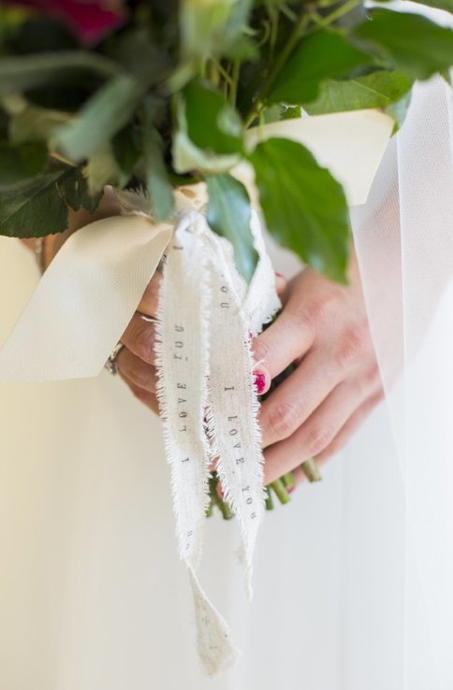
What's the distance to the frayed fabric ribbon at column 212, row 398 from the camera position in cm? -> approx. 52.8 cm
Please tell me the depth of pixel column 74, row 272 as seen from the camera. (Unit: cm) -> approx. 51.1 cm
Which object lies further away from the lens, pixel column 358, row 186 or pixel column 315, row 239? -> pixel column 358, row 186
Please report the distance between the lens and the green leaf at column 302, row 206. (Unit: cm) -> approx. 40.3 cm
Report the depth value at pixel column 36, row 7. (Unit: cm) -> approx. 35.6 cm
